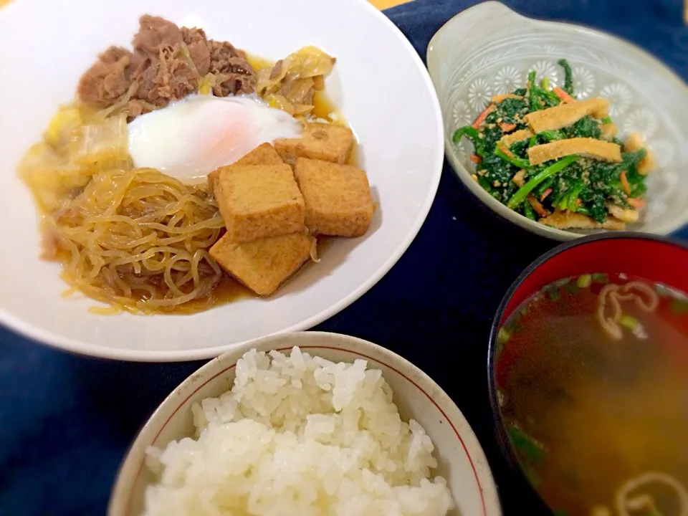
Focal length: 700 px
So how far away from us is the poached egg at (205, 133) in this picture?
Maybe 35.3cm.

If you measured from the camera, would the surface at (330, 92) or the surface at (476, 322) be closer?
The surface at (476, 322) is nearer the lens.

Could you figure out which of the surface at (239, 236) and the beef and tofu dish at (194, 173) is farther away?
The beef and tofu dish at (194, 173) is more distant.

